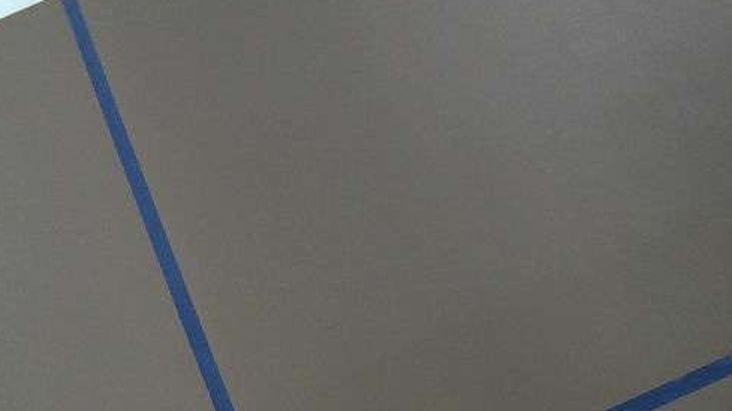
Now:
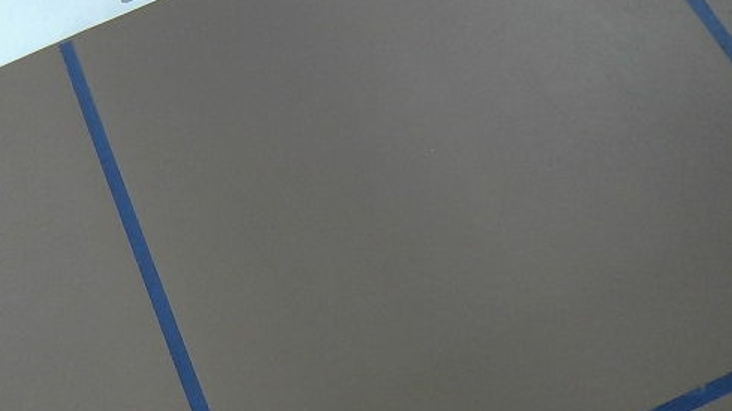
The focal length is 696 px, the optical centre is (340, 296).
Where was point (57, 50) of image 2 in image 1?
[59, 2]
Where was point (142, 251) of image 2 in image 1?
[150, 211]
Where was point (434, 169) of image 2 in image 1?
[455, 128]
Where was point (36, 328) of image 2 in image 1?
[40, 289]
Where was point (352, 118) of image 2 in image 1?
[369, 75]
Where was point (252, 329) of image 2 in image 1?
[265, 292]
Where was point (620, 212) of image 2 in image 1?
[648, 174]
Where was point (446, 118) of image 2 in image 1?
[468, 76]
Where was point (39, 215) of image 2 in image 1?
[42, 173]
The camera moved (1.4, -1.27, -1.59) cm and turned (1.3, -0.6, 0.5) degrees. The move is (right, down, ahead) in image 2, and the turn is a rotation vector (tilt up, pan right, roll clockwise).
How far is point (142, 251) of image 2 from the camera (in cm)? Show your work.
In image 1: (150, 211)
Lens distortion: small
With the camera's turn undone = (150, 211) rotated by (-1.3, 0.6, -0.5) degrees = (158, 229)
Parallax in y = 229 - 251 = -22 px
Pixels from centre = 229 - 296 = -67 px
Depth = (focal length · move down - pixels from centre · move ahead) / parallax = (696 · (-1.27) - (-67) · (-1.59)) / (-22) = (-883.92 - 106.53) / (-22) = -990.45 / (-22) = 45.0 cm
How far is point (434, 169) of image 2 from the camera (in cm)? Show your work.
In image 1: (455, 128)
Lens distortion: small
With the camera's turn undone = (455, 128) rotated by (-1.3, 0.6, -0.5) degrees = (460, 143)
Parallax in x = 460 - 434 = 26 px
Pixels from centre = 460 - 340 = 120 px
Depth = (focal length · move right - pixels from centre · move ahead) / parallax = (696 · 1.4 - 120 · (-1.59)) / 26 = (974.4 - (-190.8)) / 26 = 1165.2 / 26 = 44.8 cm
